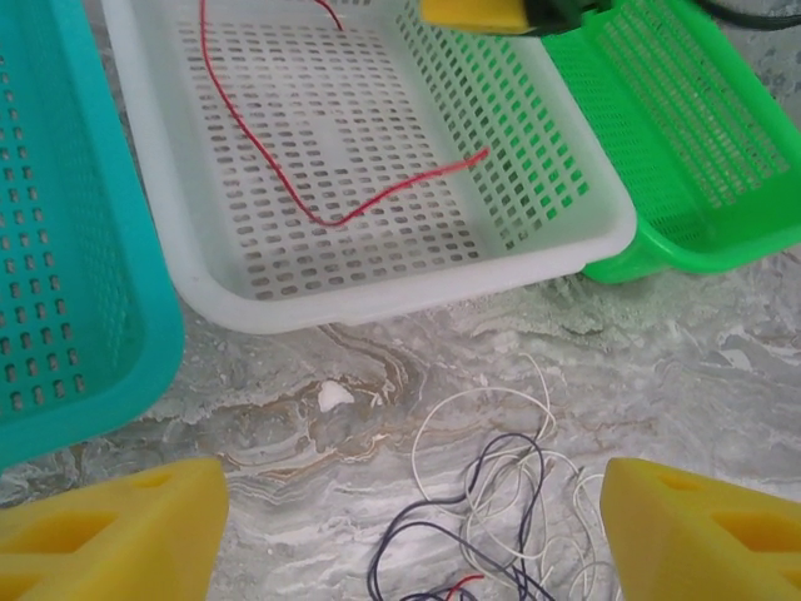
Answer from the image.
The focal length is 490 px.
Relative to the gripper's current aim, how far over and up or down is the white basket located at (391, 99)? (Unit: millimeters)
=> 19 mm to the left; 47 mm up.
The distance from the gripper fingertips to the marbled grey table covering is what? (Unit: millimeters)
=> Approximately 374 mm.
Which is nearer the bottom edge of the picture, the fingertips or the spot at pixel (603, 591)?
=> The spot at pixel (603, 591).
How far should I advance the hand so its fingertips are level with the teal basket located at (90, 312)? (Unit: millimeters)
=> Approximately 167 mm.
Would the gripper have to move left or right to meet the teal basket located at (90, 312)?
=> Left.
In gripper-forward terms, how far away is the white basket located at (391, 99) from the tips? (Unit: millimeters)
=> Approximately 377 mm.
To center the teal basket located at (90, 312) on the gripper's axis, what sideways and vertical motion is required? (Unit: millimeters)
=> 176 mm to the left; 49 mm down.
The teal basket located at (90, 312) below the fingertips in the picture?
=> No.
